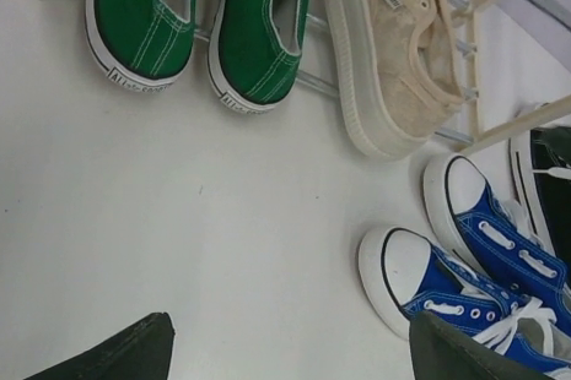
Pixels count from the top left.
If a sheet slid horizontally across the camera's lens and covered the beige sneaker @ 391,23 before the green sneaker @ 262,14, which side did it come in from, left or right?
right
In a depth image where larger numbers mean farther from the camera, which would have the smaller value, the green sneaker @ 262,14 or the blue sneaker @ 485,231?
the green sneaker
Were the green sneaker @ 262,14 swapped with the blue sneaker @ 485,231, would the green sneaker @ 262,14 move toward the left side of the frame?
no
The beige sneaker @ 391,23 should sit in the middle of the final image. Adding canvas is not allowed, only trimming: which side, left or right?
left
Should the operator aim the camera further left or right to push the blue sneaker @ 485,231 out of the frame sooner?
left
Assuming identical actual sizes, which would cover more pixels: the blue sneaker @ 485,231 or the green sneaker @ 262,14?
the green sneaker
